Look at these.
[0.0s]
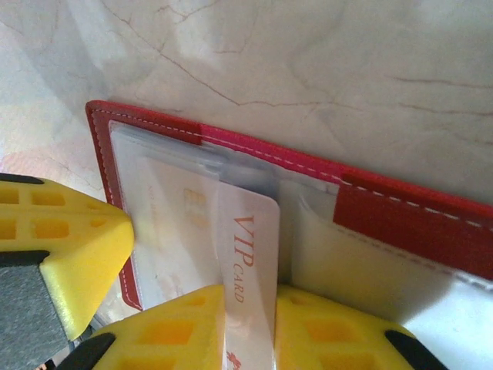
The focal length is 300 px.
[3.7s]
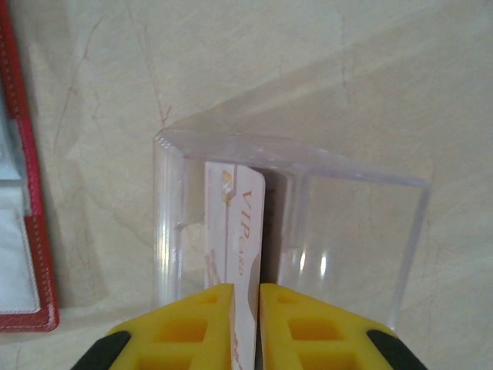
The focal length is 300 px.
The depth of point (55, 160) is 0.132 m.
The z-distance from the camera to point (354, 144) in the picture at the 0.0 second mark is 0.061 m.
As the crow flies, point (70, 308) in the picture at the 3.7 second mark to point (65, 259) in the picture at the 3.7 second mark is 0.028 m.
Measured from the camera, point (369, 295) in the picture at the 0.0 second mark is 0.068 m away.
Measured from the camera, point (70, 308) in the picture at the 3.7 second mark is 0.152 m away.
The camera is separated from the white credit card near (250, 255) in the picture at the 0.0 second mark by 0.079 m.
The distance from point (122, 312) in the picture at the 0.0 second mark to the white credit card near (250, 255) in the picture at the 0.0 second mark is 0.170 m.
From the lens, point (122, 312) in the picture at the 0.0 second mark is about 0.209 m away.
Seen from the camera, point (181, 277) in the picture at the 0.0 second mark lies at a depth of 0.108 m.
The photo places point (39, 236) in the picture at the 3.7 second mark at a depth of 0.135 m.
